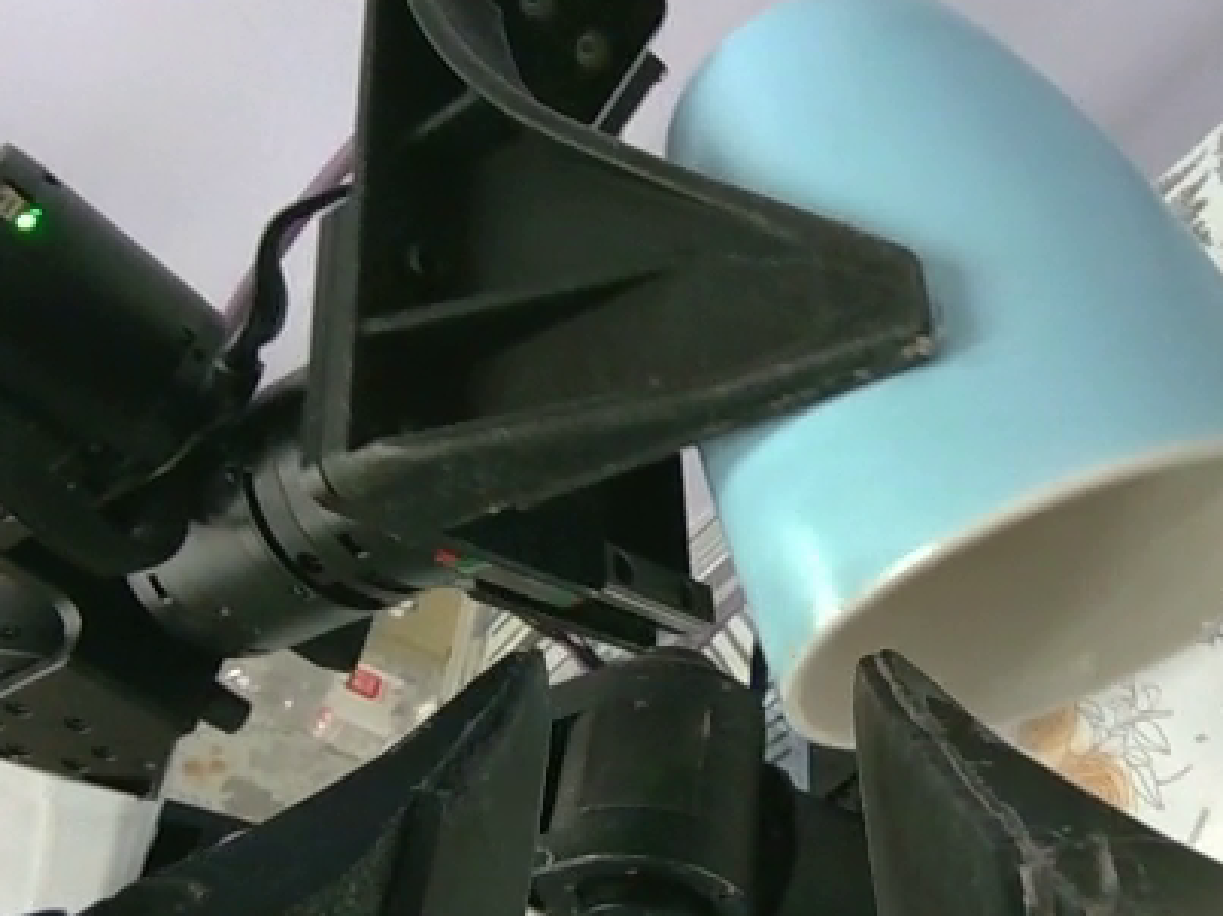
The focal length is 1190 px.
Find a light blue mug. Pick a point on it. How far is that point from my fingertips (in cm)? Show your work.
Where the fingertips would meet: pixel (703, 675), depth ≈ 14.9 cm
Light blue mug: pixel (1033, 511), depth ≈ 13.0 cm
Ahead = object depth − fingertip depth = 13.0 − 14.9 = -1.9 cm
Right of the fingertips ≈ 3.6 cm
Down from the fingertips ≈ -2.0 cm
Distance = √(ahead² + right² + down²) = √((-1.9)² + 3.6² + (-2.0)²) = 4.5 cm
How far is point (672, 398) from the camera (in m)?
0.15
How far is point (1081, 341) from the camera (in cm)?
13.7
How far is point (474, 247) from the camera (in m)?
0.18
